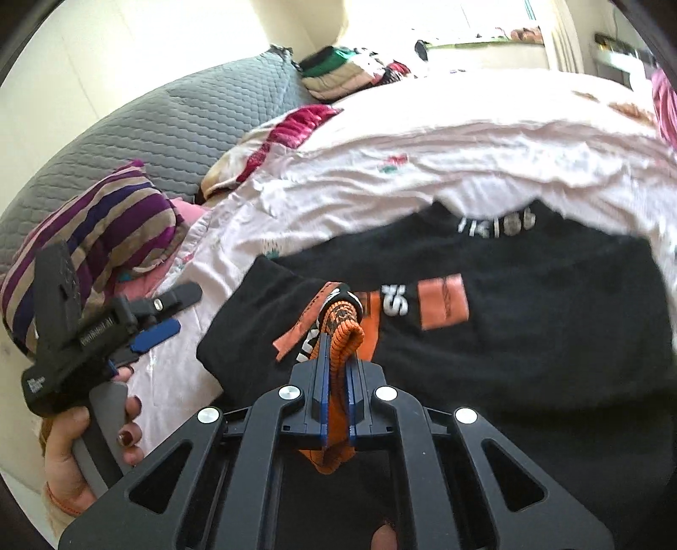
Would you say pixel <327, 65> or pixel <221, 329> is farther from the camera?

Pixel <327, 65>.

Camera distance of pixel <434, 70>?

1.67 m.

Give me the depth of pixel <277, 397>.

0.07 m.

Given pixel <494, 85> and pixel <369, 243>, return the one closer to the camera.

Pixel <369, 243>.

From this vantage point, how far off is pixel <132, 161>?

0.62 m.

